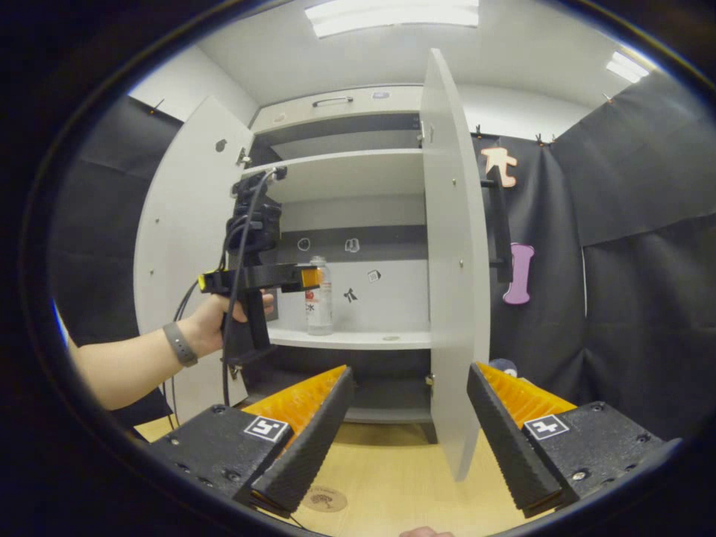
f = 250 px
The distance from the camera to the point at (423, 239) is 72.5 centimeters.
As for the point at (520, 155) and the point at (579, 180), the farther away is the point at (520, 155).
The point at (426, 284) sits 72.1 centimeters from the camera.
